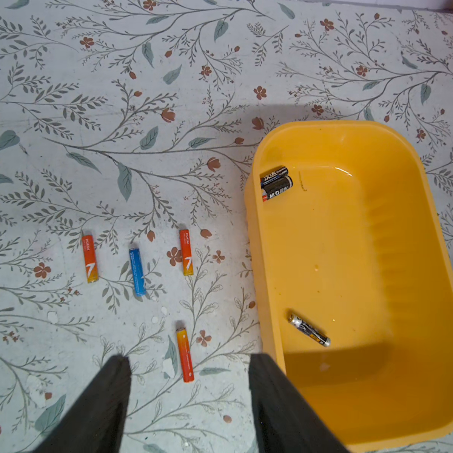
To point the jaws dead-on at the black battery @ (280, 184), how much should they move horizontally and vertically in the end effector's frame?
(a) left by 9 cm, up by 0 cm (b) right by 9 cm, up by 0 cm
b
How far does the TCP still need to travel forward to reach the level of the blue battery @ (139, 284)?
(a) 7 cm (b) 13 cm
b
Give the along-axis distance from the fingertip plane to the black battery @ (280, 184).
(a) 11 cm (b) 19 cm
b
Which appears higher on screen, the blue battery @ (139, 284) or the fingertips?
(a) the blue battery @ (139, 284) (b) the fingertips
a
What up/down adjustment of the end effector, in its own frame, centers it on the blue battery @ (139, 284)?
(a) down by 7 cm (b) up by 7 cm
a
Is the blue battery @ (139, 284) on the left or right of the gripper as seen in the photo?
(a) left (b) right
a
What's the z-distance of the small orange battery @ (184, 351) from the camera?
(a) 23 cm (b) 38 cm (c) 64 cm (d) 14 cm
a
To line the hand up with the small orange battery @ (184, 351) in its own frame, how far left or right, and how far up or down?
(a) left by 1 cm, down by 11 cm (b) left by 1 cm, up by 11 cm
a
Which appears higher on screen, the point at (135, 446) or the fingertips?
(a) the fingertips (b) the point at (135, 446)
a
